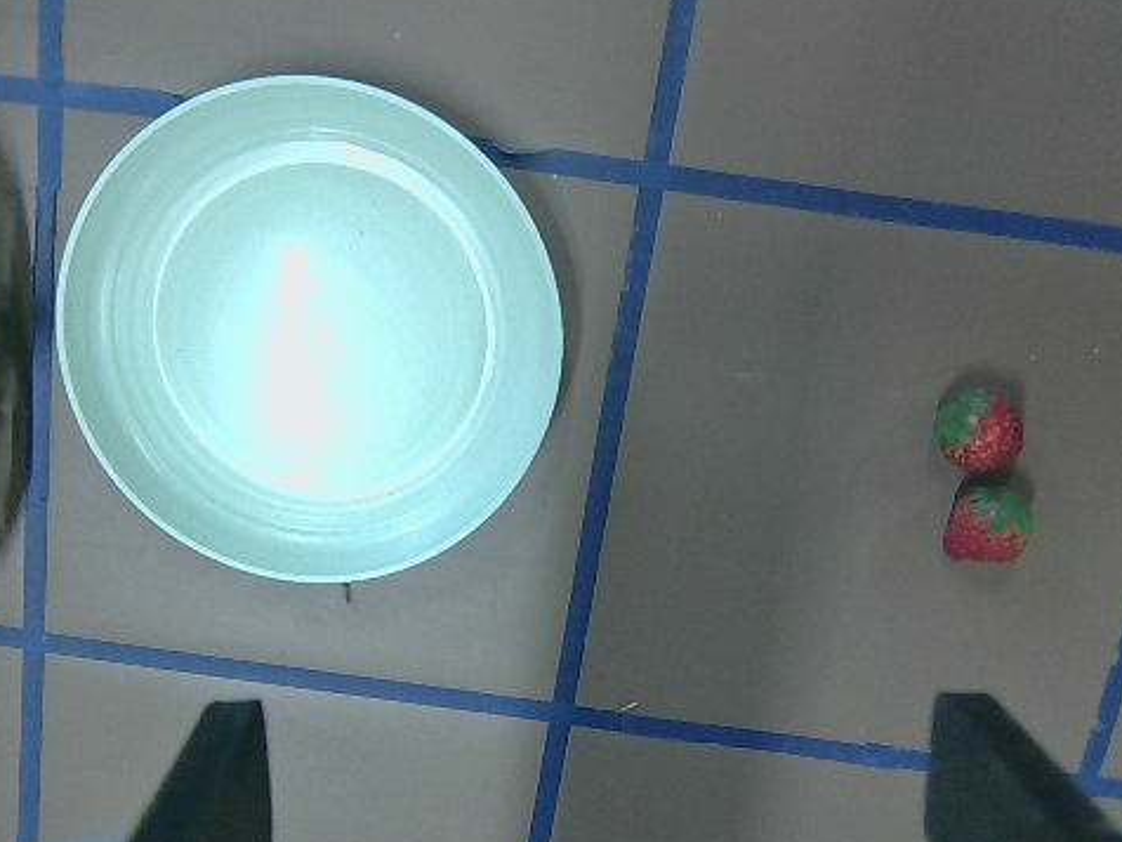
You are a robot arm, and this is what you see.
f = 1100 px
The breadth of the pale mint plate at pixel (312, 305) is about 7.7 inches.
